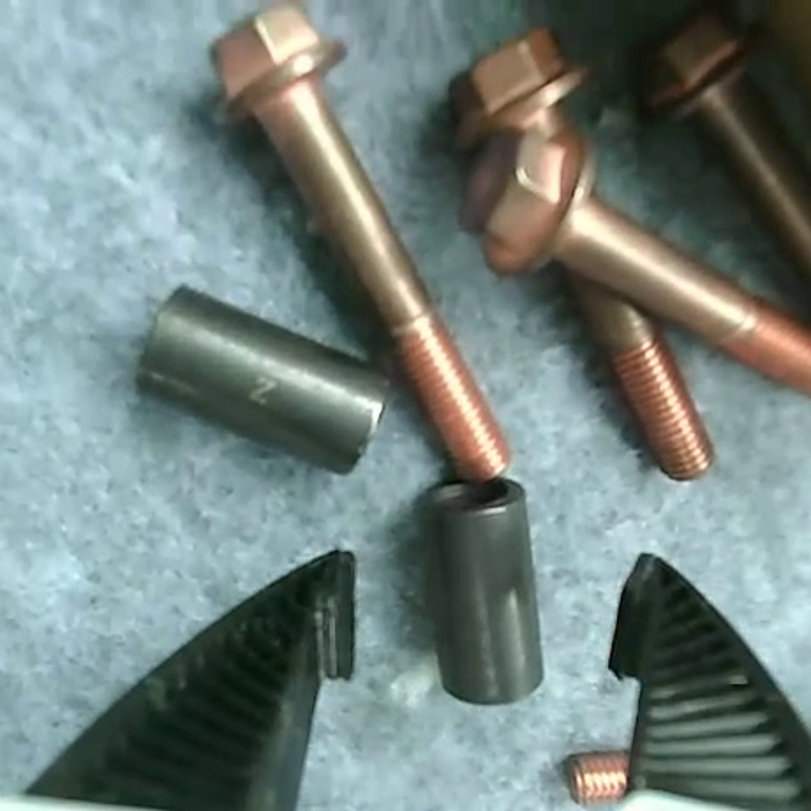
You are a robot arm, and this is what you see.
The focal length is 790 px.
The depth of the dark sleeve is 122 mm.
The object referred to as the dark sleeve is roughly 35 mm long.
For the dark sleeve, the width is 17 mm.
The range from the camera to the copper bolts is 114 mm.
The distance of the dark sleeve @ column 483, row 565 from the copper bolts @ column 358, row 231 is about 53 mm.
